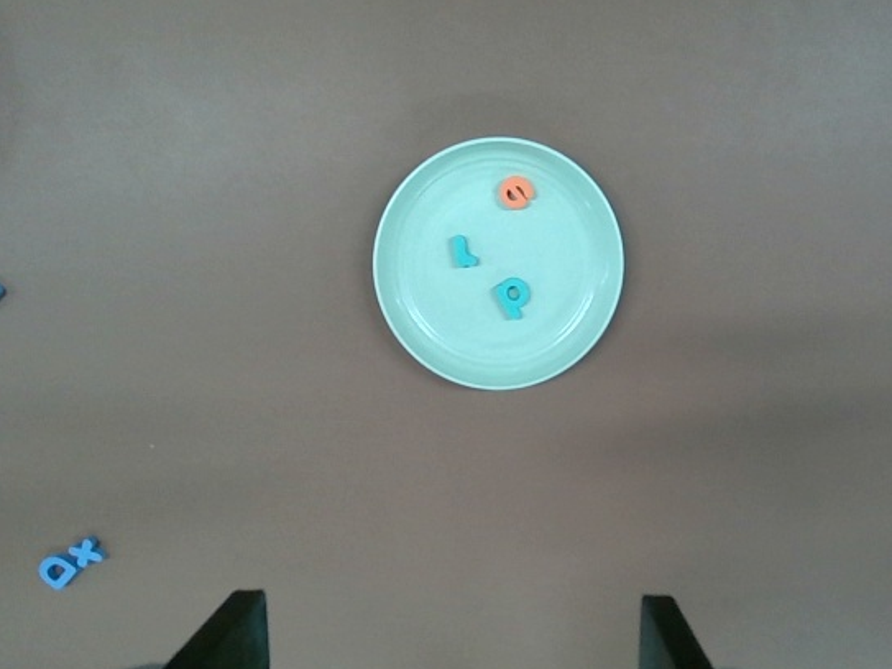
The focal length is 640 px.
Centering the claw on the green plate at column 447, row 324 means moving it 0.031 m to the left and 0.060 m up.
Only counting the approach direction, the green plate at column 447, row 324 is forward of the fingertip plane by 0.379 m.
